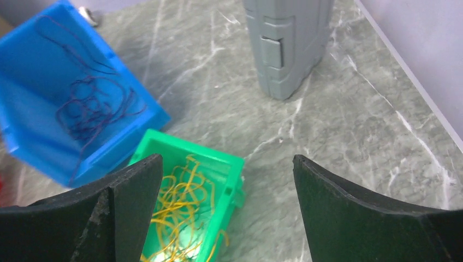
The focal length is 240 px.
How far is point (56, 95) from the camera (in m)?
0.42
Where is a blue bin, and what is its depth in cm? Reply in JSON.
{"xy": [39, 70], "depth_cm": 38.1}
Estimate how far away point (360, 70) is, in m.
0.34
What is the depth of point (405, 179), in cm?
27.6
